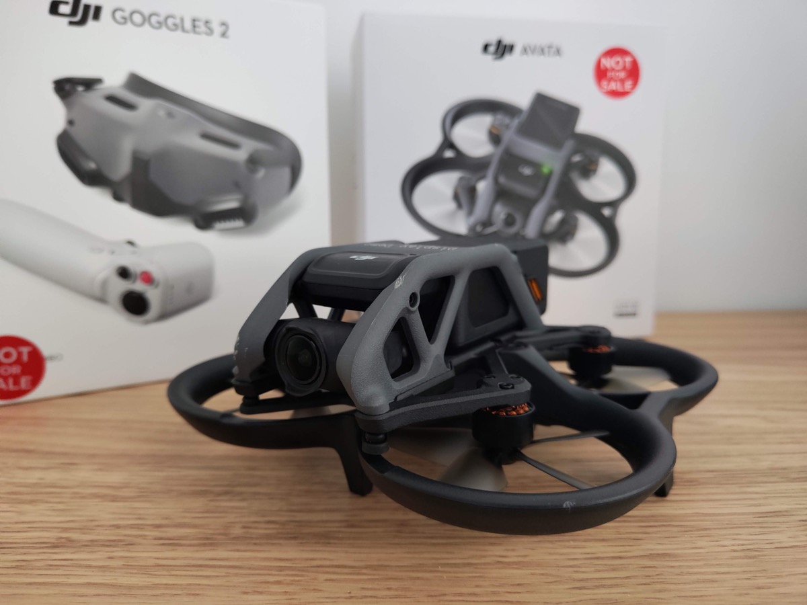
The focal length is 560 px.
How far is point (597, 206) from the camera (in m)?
0.378
